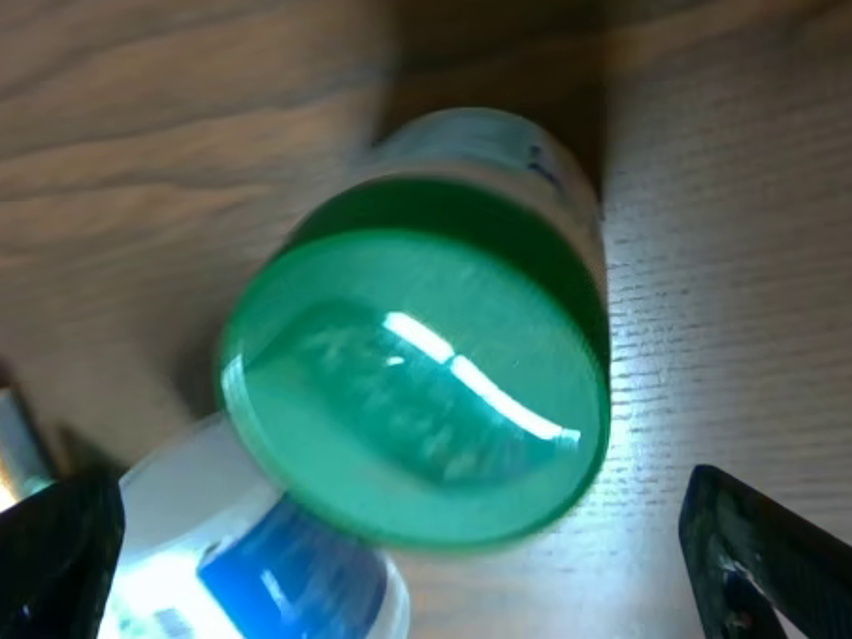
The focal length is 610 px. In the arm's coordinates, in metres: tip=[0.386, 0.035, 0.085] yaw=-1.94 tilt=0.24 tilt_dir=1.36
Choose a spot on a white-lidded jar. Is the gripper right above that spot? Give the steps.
White-lidded jar: at (236, 570)
Spot straight below the gripper: (407, 482)
Gap right in the image ≈ -0.049 m
Gap up in the image ≈ -0.060 m
Image right, in the arm's axes = (cos(yaw), sin(yaw)) = (cos(-1.94), sin(-1.94)) = (-0.361, -0.933)
Image up, in the arm's axes = (-sin(yaw), cos(yaw)) = (0.933, -0.361)
Move = gap right × image right + gap up × image up = -0.049 × (-0.361, -0.933) + (-0.060) × (0.933, -0.361) = (-0.038, 0.067) m
Goal = tip + move = (0.386, 0.035) + (-0.038, 0.067) = (0.348, 0.102) m
Length of the move = √((-0.038)² + 0.067²) = 0.077 m
Lined up (within 0.02 m)? 0.077 ≥ 0.02, so no
